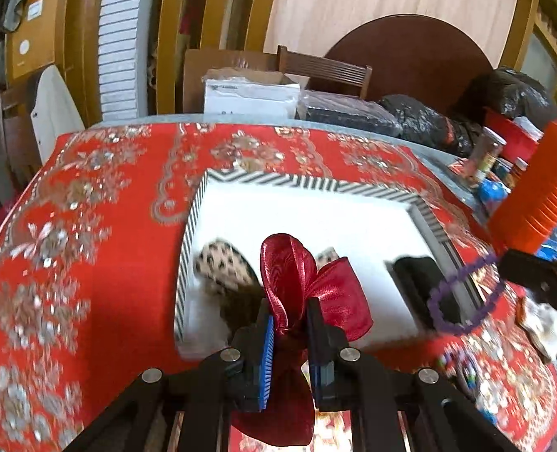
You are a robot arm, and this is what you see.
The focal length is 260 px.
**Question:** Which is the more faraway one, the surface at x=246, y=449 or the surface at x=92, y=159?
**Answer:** surface at x=92, y=159

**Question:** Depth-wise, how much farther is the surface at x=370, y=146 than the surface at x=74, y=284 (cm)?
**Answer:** 37

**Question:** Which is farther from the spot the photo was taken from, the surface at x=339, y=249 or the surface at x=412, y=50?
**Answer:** surface at x=412, y=50

